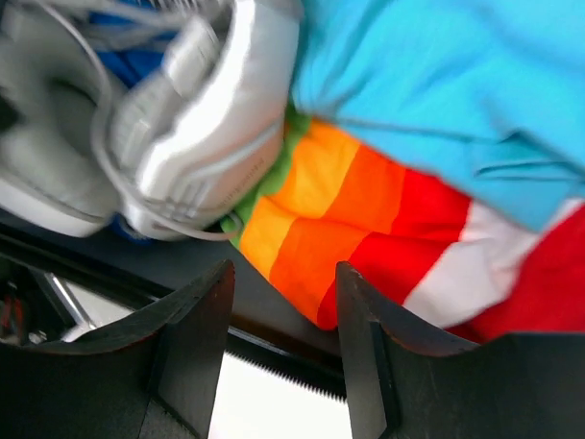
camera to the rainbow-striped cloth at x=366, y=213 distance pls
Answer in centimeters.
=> Roughly 20.0 centimeters from the viewpoint.
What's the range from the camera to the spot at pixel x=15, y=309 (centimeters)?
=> Maybe 38.4 centimeters.
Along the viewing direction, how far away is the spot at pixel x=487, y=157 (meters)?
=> Roughly 0.161 meters from the viewpoint.
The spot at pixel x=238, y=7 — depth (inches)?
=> About 6.2 inches from the camera.
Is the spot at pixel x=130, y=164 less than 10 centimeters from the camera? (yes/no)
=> no
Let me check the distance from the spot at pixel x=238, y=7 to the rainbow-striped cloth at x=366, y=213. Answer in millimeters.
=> The distance is about 114 millimeters.
